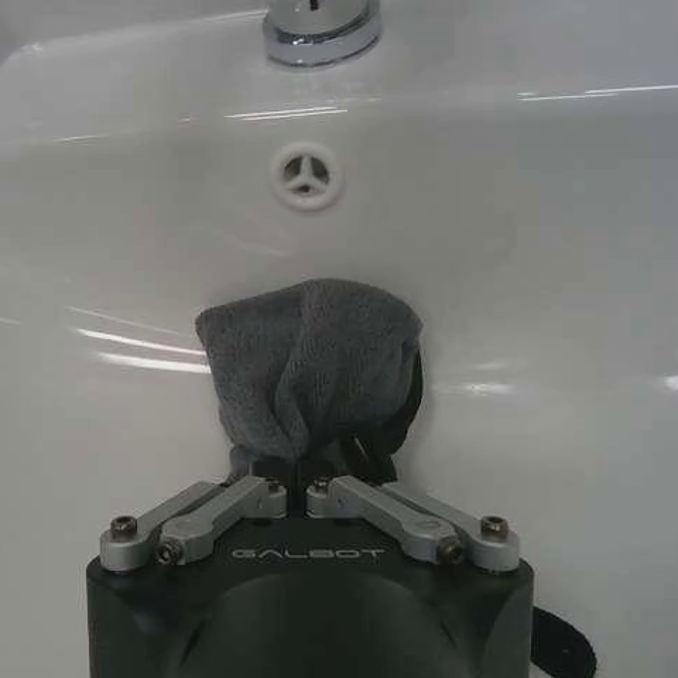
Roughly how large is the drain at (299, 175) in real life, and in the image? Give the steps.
Actual span ~ 2.7 cm
Opposite edges: (271, 175), (342, 175)
Apparent span = 342 - 271 = 71 px
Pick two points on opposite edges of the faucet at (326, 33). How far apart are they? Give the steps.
Actual span ~ 4.6 cm
Opposite edges: (264, 33), (379, 33)
Apparent span = 379 - 264 = 115 px
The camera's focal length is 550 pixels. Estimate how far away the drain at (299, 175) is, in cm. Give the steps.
Depth = focal length * actual span / apparent span = 550 * 2.7 / 71 = 20.9 cm
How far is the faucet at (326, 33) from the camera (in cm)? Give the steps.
Depth = focal length * actual span / apparent span = 550 * 4.6 / 115 = 22.0 cm
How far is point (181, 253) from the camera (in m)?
0.243
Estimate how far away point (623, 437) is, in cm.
20.7
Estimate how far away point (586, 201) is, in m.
0.191
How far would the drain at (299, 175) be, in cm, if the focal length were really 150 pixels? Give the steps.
Depth = focal length * actual span / apparent span = 150 * 2.7 / 71 = 5.7 cm
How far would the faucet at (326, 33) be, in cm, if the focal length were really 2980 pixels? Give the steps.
Depth = focal length * actual span / apparent span = 2980 * 4.6 / 115 = 119.2 cm
